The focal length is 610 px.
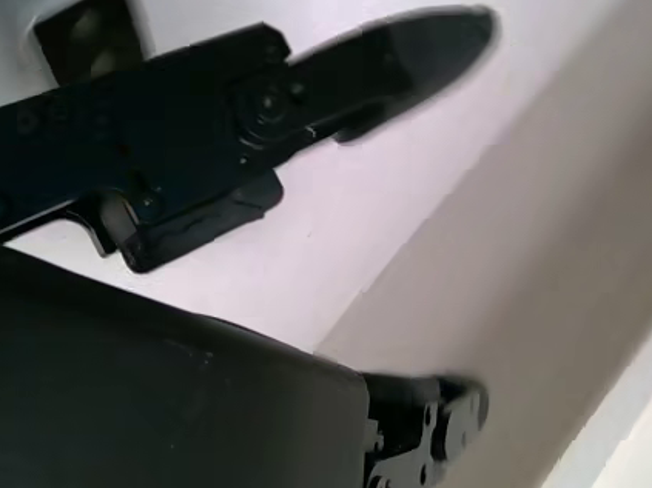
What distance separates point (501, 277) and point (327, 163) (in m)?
0.437

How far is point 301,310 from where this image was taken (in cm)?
55.2

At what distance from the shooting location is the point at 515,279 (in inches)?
31.33

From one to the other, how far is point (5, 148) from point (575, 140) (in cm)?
80.4

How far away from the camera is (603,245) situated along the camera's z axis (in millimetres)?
780

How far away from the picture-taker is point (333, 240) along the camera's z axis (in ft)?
1.714

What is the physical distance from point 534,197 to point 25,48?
2.225ft

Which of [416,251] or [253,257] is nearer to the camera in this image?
[253,257]

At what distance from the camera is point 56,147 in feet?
0.248

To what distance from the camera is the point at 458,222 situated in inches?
28.79

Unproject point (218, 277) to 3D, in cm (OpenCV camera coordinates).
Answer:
(-7.3, 2.3, 41.0)

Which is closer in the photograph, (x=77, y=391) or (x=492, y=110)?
(x=77, y=391)

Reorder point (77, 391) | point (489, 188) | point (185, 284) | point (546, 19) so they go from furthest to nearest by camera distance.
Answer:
point (489, 188) > point (546, 19) > point (185, 284) > point (77, 391)

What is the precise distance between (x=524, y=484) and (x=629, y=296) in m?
0.264

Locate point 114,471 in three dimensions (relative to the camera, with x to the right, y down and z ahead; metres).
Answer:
(-0.021, 0.023, 0.061)

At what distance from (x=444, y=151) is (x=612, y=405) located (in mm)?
315

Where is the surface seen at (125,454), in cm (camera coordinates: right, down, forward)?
(-2.0, 2.1, 6.2)

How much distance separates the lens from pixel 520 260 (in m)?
0.793

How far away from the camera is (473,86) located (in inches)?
22.12

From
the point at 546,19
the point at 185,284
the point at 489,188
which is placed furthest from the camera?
the point at 489,188

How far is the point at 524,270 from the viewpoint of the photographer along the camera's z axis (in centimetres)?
79.5

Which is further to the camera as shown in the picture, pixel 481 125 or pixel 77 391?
pixel 481 125
